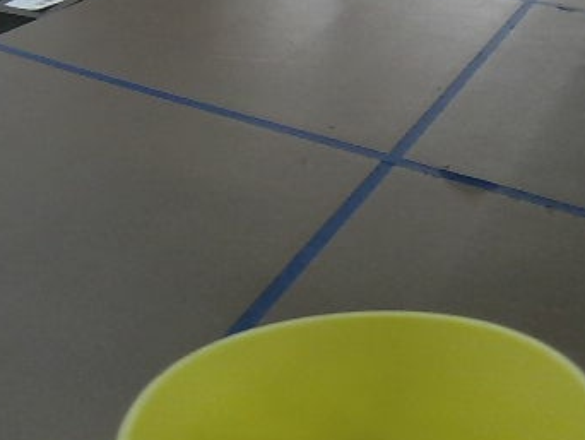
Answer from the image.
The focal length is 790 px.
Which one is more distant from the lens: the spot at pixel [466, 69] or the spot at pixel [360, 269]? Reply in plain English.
The spot at pixel [466, 69] is more distant.

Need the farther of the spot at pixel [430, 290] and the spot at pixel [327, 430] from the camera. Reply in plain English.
The more distant is the spot at pixel [430, 290].

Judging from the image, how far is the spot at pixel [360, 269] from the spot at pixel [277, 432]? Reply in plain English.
30.6 cm

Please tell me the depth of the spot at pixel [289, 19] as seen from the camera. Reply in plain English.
It's 78.2 cm away.

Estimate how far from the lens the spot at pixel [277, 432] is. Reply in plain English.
I'd say 15.2 cm.

